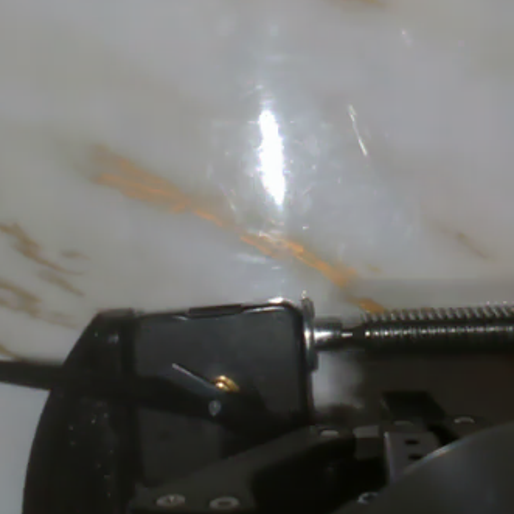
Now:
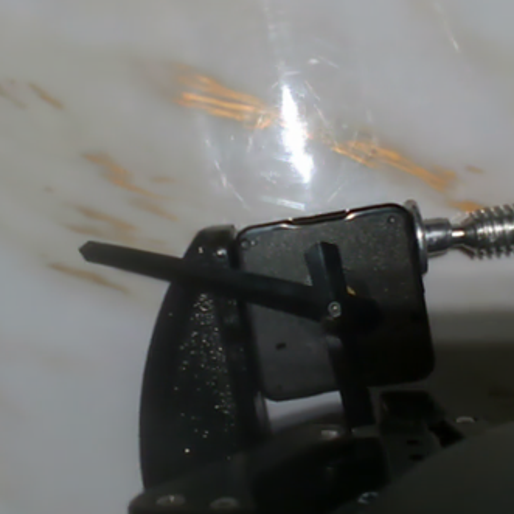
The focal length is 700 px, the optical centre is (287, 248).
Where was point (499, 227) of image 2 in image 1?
[385, 331]
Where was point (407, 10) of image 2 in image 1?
[319, 112]
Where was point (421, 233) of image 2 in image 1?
[309, 333]
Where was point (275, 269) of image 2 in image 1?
[166, 357]
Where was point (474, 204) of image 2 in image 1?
[370, 301]
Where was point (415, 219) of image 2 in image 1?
[304, 319]
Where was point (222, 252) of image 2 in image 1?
[115, 339]
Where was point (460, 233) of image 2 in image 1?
[349, 334]
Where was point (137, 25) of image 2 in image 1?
[59, 104]
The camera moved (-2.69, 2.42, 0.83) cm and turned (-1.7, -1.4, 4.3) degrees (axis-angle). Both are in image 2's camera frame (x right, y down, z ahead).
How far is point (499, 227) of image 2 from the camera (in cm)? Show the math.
Match in image 1: (385, 331)
Lens distortion: small
With the camera's turn undone = (385, 331) rotated by (1.7, 1.4, -4.3) degrees = (407, 302)
Parallax in x = 407 - 499 = -92 px
Pixels from centre = 407 - 287 = 120 px
Depth = (focal length × move right - pixels from centre × move ahead) / parallax = (700 × (-2.69) - 120 × 0.83) / (-92) = (-1883 - 99.6) / (-92) = -1982.6 / (-92) = 21.6 cm
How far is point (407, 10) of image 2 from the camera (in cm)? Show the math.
Match in image 1: (319, 112)
Lens distortion: small
With the camera's turn undone = (319, 112) rotated by (1.7, 1.4, -4.3) degrees = (325, 87)
Parallax in x = 325 - 407 = -82 px
Pixels from centre = 325 - 287 = 38 px
Depth = (focal length × move right - pixels from centre × move ahead) / parallax = (700 × (-2.69) - 38 × 0.83) / (-82) = (-1883 - 31.54) / (-82) = -1914.54 / (-82) = 23.3 cm
